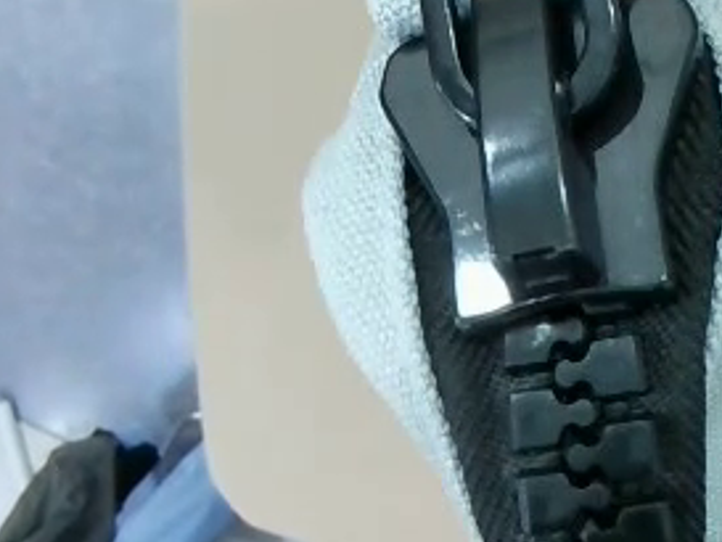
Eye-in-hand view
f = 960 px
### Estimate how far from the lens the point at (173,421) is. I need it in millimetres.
Estimated at 1952mm.

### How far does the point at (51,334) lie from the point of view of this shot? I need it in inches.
About 79.9in from the camera.

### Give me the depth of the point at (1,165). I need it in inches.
The point at (1,165) sits about 75.0in away.

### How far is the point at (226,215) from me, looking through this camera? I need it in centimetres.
The depth is 48.9cm.

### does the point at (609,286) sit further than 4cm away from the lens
yes

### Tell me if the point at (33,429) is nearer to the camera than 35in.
no

